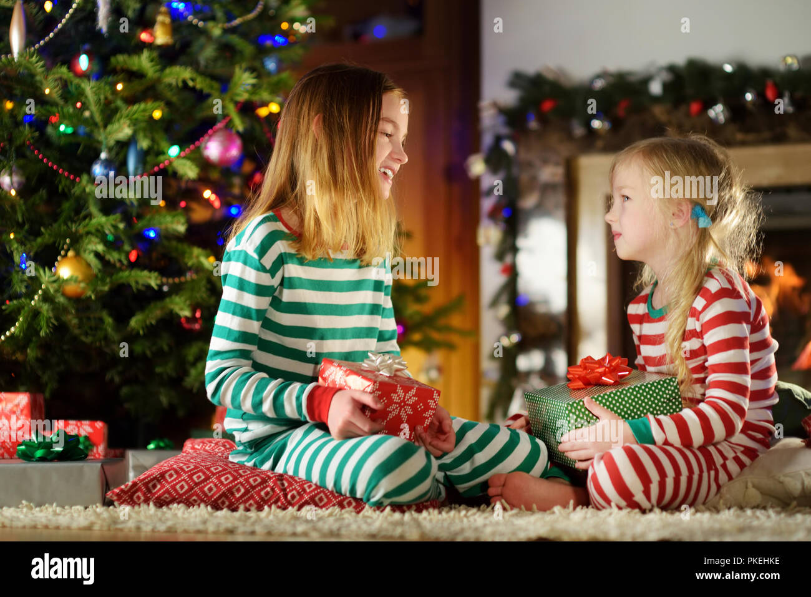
[request] Give the depth of the red bow on green box at (x=597, y=371) relative to the camera. Round it.
[reply] Around 210 centimetres
[request] Looking at this photo, what's the depth of the red gift box at (x=388, y=389)? Round it.
[reply] Around 195 centimetres
[request] How long is the red patterned cushion at (x=231, y=484), as best you can tell? Round it.
[reply] Around 54 centimetres
